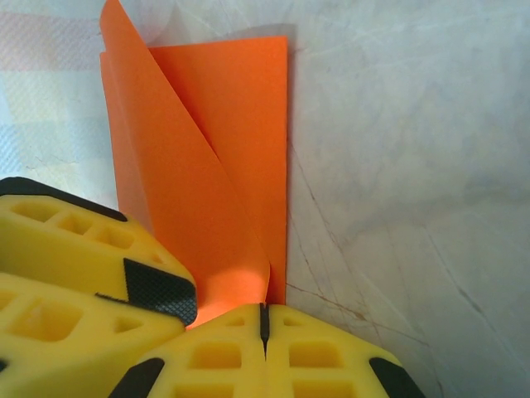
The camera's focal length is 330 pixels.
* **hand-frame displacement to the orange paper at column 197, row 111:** 1.9cm to the left; 5.5cm up; 2.3cm forward
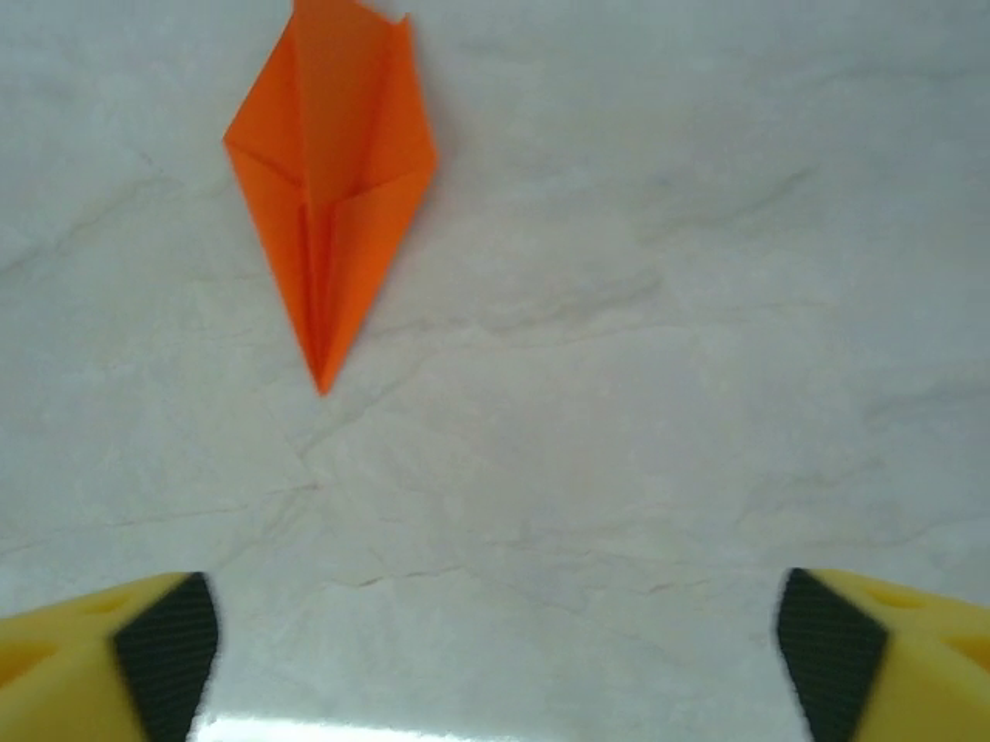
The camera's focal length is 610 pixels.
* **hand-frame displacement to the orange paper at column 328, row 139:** 7.9cm to the left; 4.5cm up; 24.0cm forward
